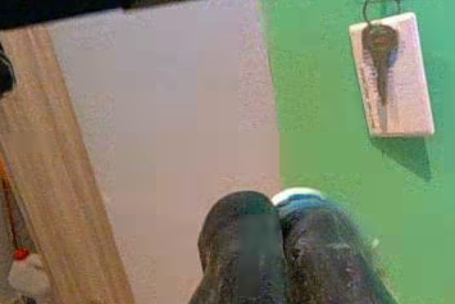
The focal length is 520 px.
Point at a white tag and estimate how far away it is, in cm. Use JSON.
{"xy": [405, 117], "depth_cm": 34.4}
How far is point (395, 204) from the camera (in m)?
0.385
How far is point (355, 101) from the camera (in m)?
0.369
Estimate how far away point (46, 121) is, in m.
0.876
